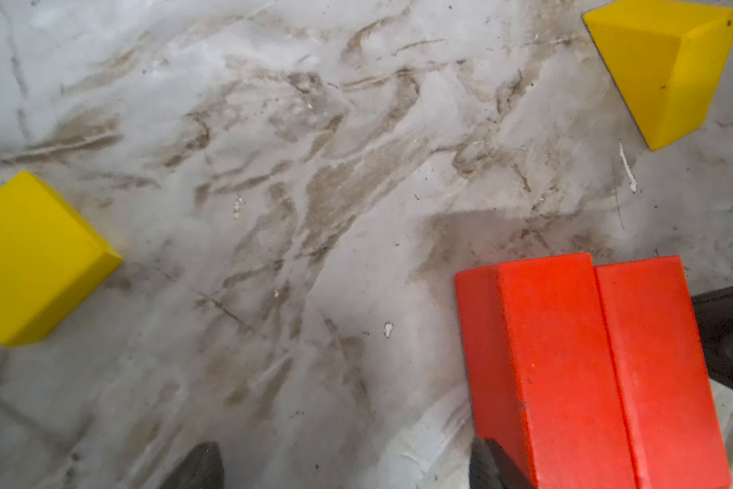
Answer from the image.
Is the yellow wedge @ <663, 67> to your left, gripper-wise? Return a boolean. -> False
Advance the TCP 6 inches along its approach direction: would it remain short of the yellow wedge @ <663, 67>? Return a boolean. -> False
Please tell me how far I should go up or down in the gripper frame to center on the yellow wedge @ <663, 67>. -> 2.8 inches up
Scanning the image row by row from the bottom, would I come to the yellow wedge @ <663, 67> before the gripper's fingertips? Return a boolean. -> False
